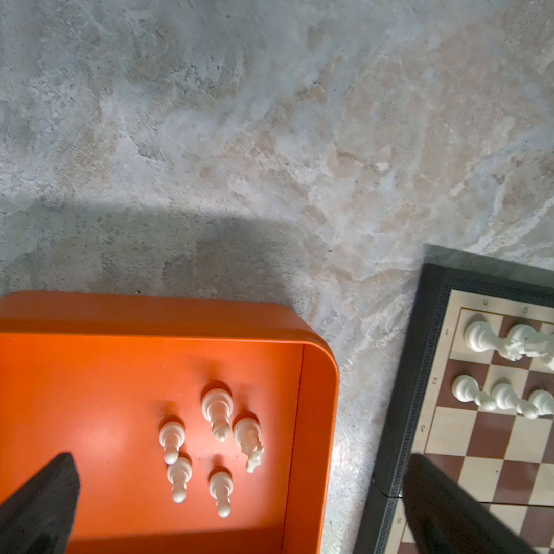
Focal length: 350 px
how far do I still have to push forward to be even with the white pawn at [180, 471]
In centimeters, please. 7.6 centimeters
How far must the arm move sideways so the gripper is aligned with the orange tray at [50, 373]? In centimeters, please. left: 10.7 centimeters
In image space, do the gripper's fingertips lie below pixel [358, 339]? yes
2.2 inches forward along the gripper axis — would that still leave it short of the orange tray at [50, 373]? yes
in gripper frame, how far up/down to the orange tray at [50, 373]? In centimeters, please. down: 5.0 centimeters
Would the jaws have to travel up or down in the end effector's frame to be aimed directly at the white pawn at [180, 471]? down
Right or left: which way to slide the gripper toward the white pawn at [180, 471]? left
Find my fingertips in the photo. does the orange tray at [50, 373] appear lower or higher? higher
